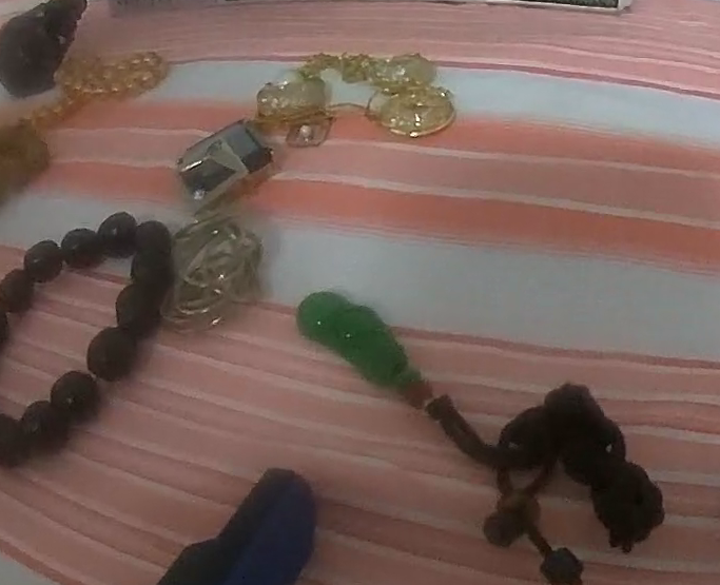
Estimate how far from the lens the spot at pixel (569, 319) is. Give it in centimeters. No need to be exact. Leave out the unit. 13
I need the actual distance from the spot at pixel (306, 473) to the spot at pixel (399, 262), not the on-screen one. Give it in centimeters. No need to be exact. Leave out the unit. 6
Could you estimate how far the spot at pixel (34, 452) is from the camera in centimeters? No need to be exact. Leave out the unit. 14
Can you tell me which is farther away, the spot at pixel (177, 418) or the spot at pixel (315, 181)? spot at pixel (315, 181)
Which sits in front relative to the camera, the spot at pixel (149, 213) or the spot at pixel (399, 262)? spot at pixel (399, 262)
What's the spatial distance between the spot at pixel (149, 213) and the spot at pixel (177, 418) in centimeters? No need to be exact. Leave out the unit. 8
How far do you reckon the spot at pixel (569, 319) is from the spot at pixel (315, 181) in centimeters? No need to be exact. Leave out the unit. 8
